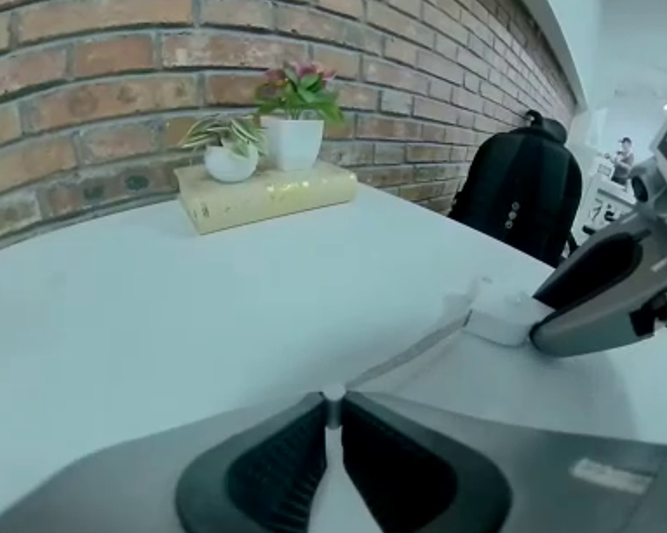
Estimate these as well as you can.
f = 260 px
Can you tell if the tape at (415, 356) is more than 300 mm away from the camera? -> No.
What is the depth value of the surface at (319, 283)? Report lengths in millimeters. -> 214 mm.
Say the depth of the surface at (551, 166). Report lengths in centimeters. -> 50.5 cm.
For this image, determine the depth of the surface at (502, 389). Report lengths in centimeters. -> 13.8 cm.
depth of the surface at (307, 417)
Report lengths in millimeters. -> 93 mm.
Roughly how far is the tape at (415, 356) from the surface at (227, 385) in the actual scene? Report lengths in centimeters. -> 11.2 cm.
